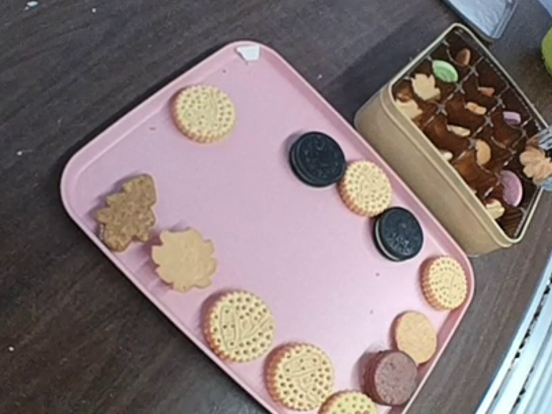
distance camera to the point at (12, 335)	25.2 cm.
farther from viewpoint the point at (360, 406) vs the point at (92, 347)	The point at (360, 406).
depth reading for the point at (362, 197)	37.1 cm.
range to the point at (357, 157)	39.1 cm.
the point at (477, 197) camera range	38.7 cm.
